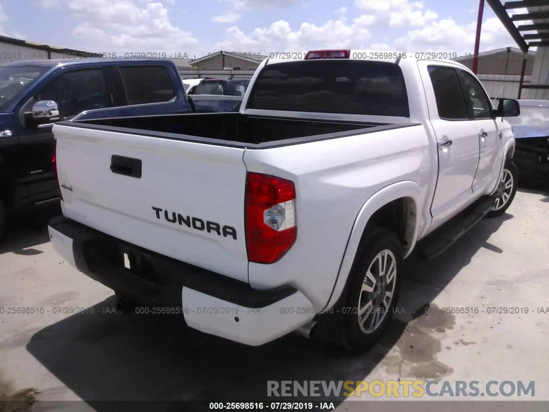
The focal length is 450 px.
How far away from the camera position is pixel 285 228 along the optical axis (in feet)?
6.80

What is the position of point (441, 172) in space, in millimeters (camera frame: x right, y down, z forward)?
(1282, -254, 3457)

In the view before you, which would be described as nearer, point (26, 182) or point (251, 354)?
point (251, 354)

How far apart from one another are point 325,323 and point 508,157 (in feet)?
13.5

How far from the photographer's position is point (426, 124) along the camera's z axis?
10.9 ft

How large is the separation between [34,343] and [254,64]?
1200 inches

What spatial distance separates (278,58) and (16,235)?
3663mm

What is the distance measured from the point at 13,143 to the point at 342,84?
3459 mm

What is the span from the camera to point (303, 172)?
211cm

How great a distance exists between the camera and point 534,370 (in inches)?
116

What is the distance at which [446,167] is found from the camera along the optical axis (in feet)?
11.6

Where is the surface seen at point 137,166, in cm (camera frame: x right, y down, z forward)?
(-74, -22, 245)

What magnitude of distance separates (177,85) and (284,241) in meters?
5.00

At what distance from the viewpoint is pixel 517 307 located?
12.3ft

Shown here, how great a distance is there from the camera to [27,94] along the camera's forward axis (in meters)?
4.92

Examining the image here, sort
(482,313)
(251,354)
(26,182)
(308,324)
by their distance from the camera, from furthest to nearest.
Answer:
(26,182) → (482,313) → (251,354) → (308,324)

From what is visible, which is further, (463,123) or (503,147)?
(503,147)

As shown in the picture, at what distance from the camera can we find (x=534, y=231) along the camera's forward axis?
5.60 metres

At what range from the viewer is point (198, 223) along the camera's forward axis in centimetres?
223

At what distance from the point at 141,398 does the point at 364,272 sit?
1503mm

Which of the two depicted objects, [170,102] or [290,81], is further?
[170,102]

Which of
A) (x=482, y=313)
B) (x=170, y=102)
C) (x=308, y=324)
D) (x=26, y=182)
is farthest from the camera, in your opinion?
(x=170, y=102)

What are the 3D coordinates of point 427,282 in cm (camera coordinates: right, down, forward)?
(142, 71, 419)
